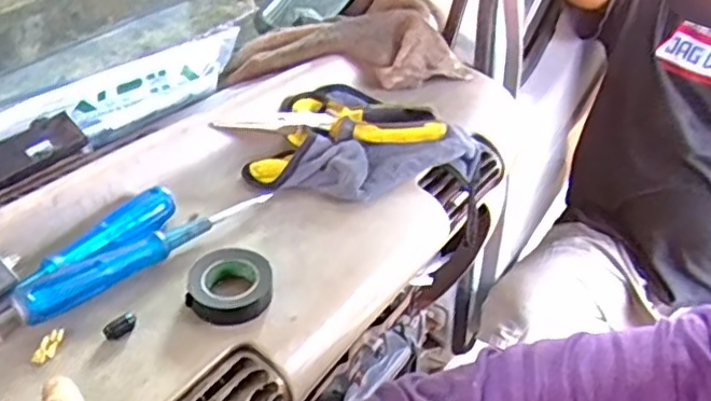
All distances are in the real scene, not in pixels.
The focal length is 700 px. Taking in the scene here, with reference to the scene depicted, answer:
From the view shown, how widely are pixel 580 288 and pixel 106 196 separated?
2.813 feet

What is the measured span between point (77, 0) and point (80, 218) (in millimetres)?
1694

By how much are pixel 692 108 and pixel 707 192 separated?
0.642 ft

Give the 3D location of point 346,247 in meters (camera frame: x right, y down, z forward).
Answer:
(-0.007, 0.035, 0.523)

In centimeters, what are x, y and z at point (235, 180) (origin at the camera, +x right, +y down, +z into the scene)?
(-9.7, -1.6, 56.2)

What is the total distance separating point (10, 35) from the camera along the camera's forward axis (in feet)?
6.276

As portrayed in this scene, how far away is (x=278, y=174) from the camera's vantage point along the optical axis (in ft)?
1.833

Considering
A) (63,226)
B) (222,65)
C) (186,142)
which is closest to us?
(63,226)

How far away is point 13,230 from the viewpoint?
47.8 cm

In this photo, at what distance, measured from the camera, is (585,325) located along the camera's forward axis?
1.188m

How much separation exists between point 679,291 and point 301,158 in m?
0.920

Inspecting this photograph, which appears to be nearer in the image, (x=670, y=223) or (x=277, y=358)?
(x=277, y=358)

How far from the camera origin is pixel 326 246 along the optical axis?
1.700ft

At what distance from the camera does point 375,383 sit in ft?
2.862

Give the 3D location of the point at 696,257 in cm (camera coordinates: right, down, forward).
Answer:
(58.5, 9.7, 120.0)

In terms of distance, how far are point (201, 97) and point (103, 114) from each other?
10.1 centimetres

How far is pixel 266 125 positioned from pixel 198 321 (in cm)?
19.8

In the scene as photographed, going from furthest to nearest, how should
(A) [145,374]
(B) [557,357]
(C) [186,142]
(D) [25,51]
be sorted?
1. (D) [25,51]
2. (C) [186,142]
3. (A) [145,374]
4. (B) [557,357]

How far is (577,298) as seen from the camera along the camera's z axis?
3.812ft

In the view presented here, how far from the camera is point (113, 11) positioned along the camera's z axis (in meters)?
2.094

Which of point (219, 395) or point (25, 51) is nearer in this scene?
point (219, 395)

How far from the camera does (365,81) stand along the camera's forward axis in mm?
664

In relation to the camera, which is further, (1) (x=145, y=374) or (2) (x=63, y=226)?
(2) (x=63, y=226)
